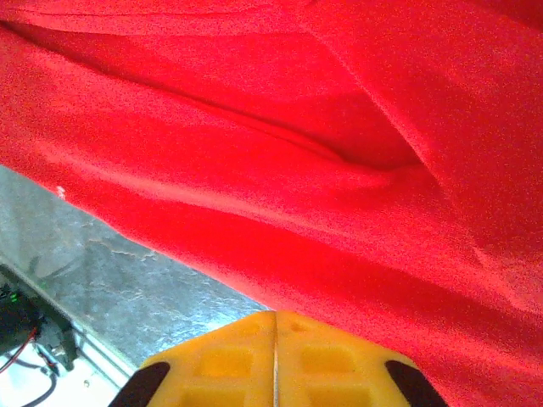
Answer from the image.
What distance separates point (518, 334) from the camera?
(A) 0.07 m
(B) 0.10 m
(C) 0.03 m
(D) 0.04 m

(B)

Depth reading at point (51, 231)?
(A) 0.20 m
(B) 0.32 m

(B)

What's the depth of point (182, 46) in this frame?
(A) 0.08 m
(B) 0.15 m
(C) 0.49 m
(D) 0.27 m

(B)

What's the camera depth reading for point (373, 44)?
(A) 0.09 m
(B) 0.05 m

(A)

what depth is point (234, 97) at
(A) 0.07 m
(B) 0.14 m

(B)

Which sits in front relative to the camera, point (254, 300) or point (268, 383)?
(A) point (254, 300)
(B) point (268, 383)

(B)

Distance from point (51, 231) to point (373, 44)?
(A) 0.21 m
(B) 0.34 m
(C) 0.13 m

(B)

